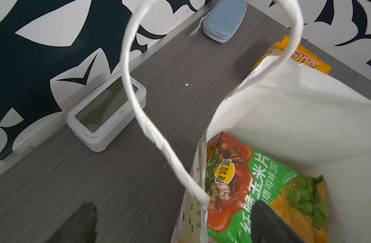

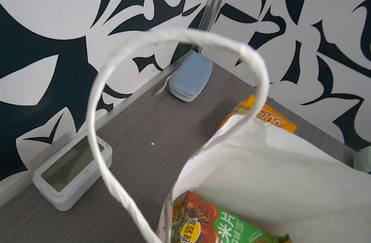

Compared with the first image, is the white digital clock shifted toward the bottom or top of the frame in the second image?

bottom

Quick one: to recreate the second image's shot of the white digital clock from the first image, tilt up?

yes

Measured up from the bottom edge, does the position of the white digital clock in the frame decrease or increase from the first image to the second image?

decrease

